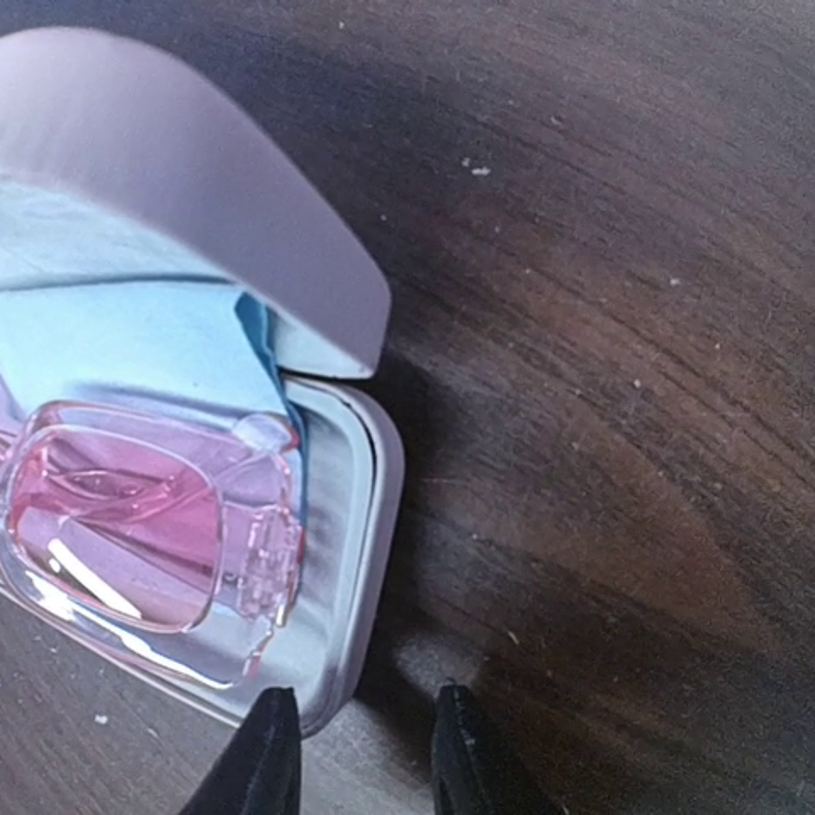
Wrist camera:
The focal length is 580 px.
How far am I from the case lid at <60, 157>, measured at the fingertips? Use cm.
~9.5 cm
